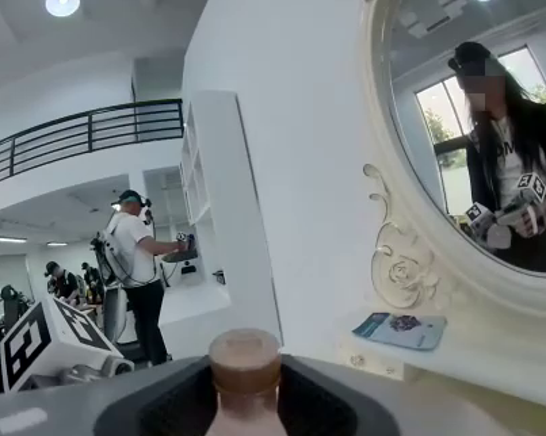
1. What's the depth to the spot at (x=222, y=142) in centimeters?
around 104.0 cm
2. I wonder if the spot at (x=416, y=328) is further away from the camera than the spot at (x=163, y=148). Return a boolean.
false
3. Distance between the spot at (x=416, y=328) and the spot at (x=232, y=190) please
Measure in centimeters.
around 92.4 cm
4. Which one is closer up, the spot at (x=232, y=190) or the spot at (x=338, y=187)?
the spot at (x=338, y=187)
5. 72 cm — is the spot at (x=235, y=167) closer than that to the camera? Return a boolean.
false
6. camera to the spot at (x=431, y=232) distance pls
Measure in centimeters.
around 31.3 cm
